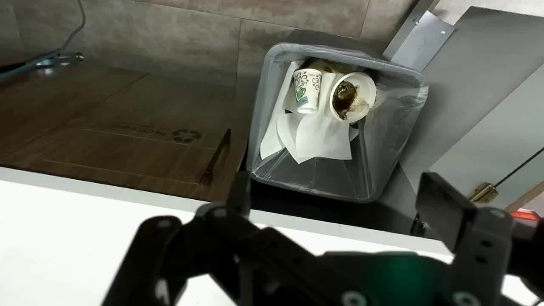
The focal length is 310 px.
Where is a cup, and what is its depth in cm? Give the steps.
Pixel: (307, 77)
Endpoints: (307, 68), (307, 113)
Apparent size = 113 - 68 = 45 px
Real size ≈ 12.3 cm
Depth = focal length × real size / apparent size = 310 × 12.3 / 45 = 84.7 cm
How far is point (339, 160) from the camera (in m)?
0.989
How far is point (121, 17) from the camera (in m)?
1.284
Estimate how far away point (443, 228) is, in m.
0.135
